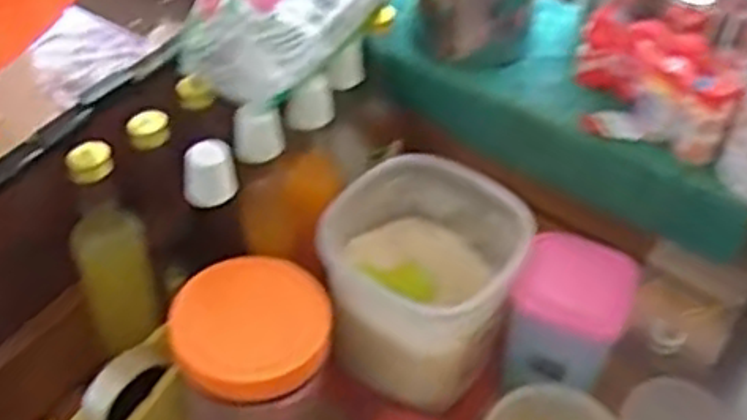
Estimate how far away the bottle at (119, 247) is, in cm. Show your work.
Edges: (83, 142), (134, 347)
Real size: about 18.0 cm
Size in pixels = sqrt((134 - 83)^2 + (347 - 142)^2) = 211 px
Focal length: about 890 px
Depth = focal length * real size / size in pixels = 890 * 18.0 / 211 = 75.9 cm
